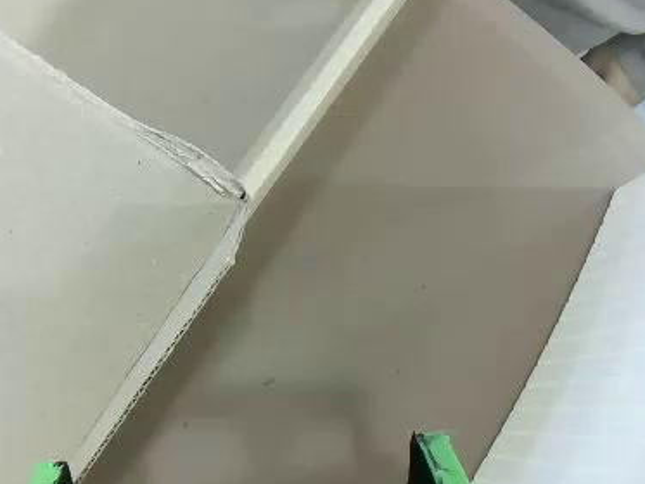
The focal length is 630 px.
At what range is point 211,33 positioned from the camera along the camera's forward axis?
28.9cm

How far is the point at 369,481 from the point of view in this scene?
0.864 feet

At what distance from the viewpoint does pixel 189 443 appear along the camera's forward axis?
247 millimetres

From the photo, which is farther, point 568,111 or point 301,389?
point 568,111

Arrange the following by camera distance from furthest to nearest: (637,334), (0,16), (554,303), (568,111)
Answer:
(568,111) > (554,303) > (0,16) > (637,334)

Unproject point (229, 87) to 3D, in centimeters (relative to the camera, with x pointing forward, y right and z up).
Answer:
(28.5, -4.3, 7.2)

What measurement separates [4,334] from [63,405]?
1.06 inches

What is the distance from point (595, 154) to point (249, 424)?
0.785ft

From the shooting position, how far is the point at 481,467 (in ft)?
0.911

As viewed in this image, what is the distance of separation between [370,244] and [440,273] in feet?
0.120

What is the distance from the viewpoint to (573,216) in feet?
1.054

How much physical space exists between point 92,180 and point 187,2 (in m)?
0.174

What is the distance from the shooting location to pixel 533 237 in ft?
1.021

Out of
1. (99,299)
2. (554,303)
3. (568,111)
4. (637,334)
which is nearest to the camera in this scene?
(99,299)

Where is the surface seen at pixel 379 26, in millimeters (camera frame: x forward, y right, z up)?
(186, 19, 66)

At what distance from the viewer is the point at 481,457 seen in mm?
281

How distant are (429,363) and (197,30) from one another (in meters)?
0.191

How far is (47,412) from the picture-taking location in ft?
0.552

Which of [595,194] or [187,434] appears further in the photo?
[595,194]

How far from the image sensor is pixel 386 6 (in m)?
0.176

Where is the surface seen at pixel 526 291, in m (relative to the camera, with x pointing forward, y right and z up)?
(0.304, 0.103, -0.024)

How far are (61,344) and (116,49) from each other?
0.166 m

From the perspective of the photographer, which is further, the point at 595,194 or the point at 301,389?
the point at 595,194
